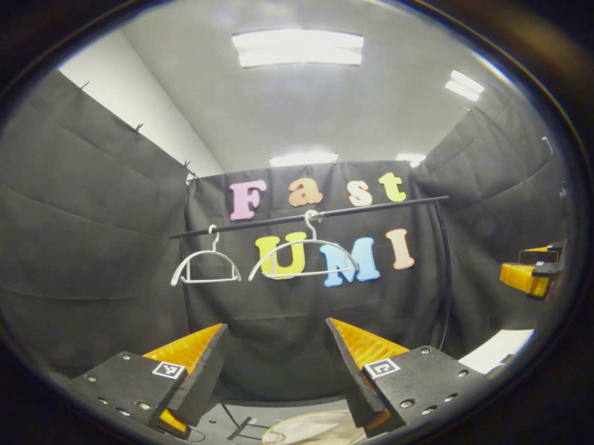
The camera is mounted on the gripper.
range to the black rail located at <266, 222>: 24.1 inches
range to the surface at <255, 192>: 55.8 inches
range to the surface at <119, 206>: 28.1 inches
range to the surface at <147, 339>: 23.8 inches
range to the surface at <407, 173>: 57.0 inches
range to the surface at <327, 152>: 115.3 inches
